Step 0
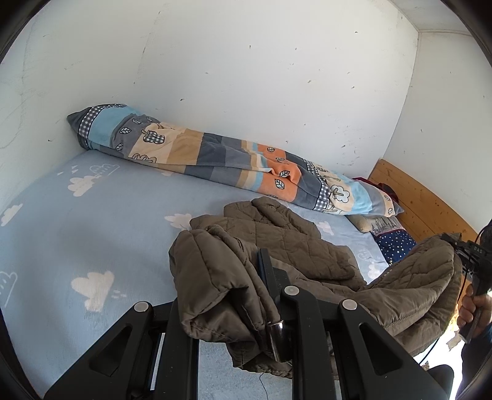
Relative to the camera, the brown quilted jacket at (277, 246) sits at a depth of 43.0 cm.
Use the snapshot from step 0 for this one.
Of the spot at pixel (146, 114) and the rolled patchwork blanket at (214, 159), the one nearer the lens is the rolled patchwork blanket at (214, 159).
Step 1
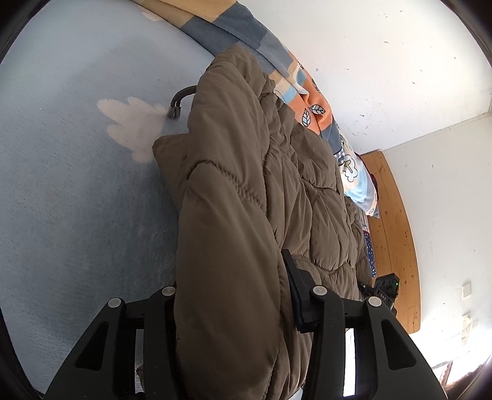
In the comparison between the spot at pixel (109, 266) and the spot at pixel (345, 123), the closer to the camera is the spot at pixel (109, 266).
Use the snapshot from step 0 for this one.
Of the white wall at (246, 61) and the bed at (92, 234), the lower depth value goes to the bed.
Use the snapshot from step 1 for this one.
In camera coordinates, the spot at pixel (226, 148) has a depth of 10.0 cm.
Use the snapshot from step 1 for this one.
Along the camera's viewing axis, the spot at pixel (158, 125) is 16.9 cm out.
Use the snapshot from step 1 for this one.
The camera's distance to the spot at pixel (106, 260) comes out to 10.0 cm.
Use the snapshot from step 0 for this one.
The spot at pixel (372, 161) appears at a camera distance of 128.5 cm.
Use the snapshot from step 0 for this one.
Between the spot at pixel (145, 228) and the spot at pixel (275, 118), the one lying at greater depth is the spot at pixel (275, 118).
